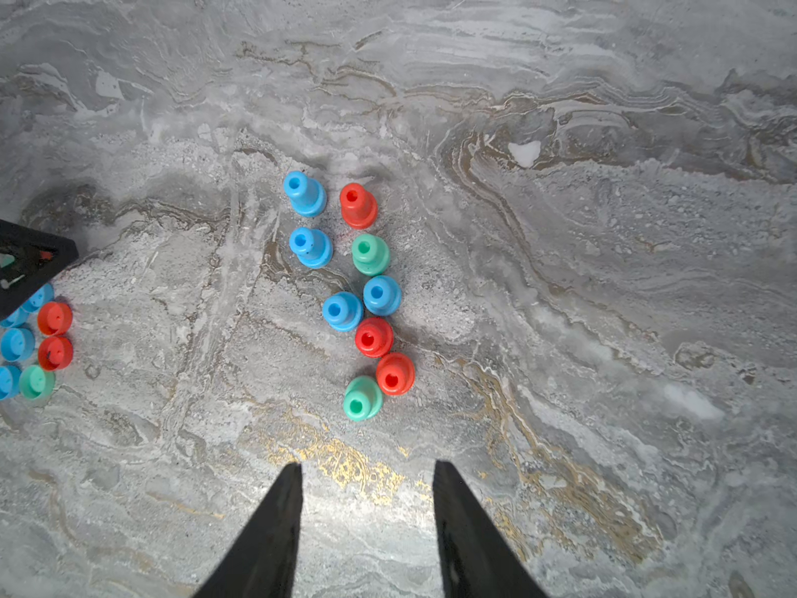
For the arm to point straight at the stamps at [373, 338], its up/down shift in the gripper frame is 3.3 centimeters down.
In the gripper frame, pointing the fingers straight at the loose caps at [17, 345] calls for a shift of 30.5 centimeters to the left and 7.8 centimeters down.
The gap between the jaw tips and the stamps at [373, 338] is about 12.3 centimeters.
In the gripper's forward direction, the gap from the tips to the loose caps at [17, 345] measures 17.2 centimeters.
